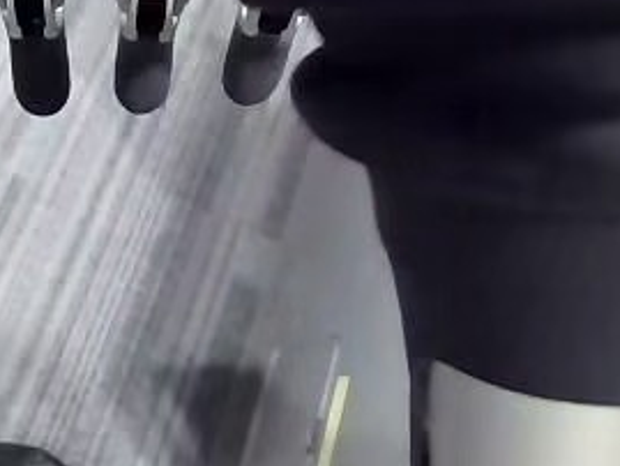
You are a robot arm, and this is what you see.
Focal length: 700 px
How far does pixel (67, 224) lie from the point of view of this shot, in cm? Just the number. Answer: 53
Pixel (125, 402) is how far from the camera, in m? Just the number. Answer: 0.52
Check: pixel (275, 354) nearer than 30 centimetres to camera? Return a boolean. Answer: False
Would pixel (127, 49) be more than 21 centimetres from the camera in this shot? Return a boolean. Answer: False
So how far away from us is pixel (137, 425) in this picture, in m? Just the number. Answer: 0.52
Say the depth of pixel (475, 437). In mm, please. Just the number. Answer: 107
